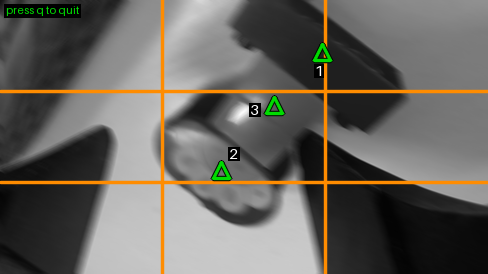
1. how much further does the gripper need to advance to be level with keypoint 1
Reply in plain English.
Looking down the gripper's axis, the fingertips are behind keypoint 1 by 0.5cm.
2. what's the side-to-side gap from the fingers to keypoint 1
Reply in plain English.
With respect to the gripper tips, the lateral displacement of keypoint 1 is 4.2cm right.
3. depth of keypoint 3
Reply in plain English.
The distance between the lens and keypoint 3 is 13.0cm.
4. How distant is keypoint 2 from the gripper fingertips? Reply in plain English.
Keypoint 2 sits 1.7cm from the gripper's fingertips.
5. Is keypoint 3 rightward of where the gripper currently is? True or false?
true
